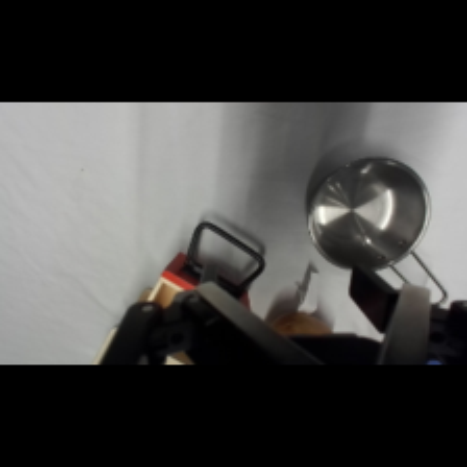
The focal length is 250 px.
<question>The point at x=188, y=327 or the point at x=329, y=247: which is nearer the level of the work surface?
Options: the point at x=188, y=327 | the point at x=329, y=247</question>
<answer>the point at x=329, y=247</answer>
